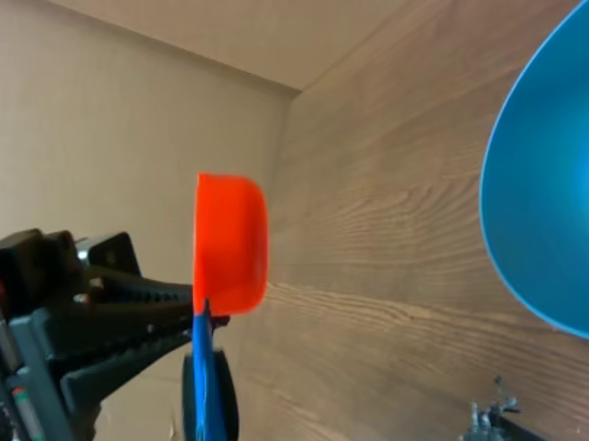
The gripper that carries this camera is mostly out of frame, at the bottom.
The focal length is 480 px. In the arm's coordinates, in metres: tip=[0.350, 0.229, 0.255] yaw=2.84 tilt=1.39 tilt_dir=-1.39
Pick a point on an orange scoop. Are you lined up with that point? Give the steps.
Orange scoop: at (230, 257)
Where the gripper would land if it went straight down: right of the image
Offset right in the image ≈ -0.051 m
Offset up in the image ≈ 0.083 m
Image right, in the arm's axes = (cos(yaw), sin(yaw)) = (cos(2.84), sin(2.84)) = (-0.955, 0.297)
Image up, in the arm's axes = (-sin(yaw), cos(yaw)) = (-0.297, -0.955)
Move = offset right · image right + offset up · image up = -0.051 · (-0.955, 0.297) + 0.083 · (-0.297, -0.955) = (0.024, -0.094) m
New position = tip + move = (0.350, 0.229) + (0.024, -0.094) = (0.374, 0.135) m
Length of the move = √(0.024² + (-0.094)²) = 0.097 m
Lined up (within 0.02 m)? 0.097 ≥ 0.02, so no
